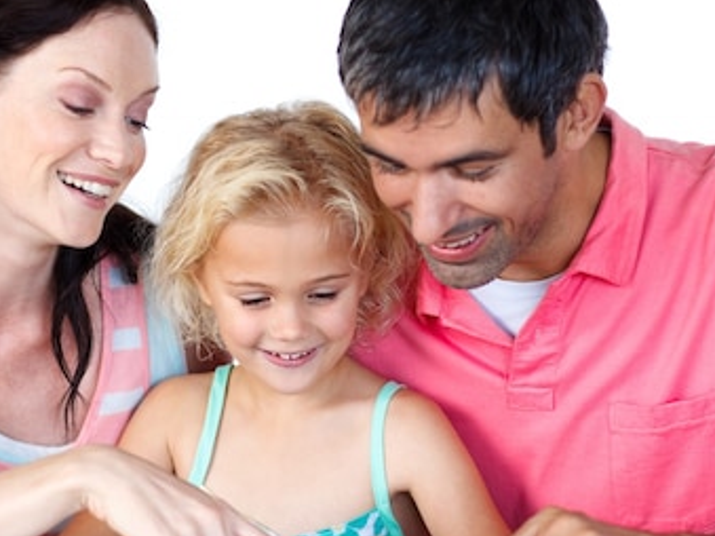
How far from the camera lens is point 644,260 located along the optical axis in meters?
2.35

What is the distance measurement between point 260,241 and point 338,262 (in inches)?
3.9

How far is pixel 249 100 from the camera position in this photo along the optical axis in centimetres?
452

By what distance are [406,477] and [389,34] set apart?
563 mm

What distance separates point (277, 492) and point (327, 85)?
2.25 m

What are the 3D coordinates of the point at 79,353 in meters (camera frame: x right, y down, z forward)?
(-0.36, 0.11, 2.40)

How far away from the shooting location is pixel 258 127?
7.83 ft

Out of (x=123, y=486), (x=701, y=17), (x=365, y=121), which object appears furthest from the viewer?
(x=701, y=17)

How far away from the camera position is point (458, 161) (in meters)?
2.13

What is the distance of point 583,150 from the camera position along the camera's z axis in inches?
94.3

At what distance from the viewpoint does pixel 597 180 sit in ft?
7.83

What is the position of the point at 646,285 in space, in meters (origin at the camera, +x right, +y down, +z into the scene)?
(0.36, 0.02, 2.34)

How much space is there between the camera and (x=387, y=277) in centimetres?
236

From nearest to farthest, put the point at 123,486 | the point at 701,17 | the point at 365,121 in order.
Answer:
1. the point at 123,486
2. the point at 365,121
3. the point at 701,17

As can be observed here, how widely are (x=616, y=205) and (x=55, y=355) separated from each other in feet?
2.42

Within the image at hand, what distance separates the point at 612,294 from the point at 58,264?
2.36 ft

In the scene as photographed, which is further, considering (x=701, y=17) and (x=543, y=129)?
(x=701, y=17)

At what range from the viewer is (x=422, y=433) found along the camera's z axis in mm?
2318

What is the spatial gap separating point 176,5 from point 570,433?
248 cm

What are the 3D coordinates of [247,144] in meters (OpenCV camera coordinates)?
(-0.14, -0.15, 2.32)

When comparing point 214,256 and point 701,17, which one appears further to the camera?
point 701,17

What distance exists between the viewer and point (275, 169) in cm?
228
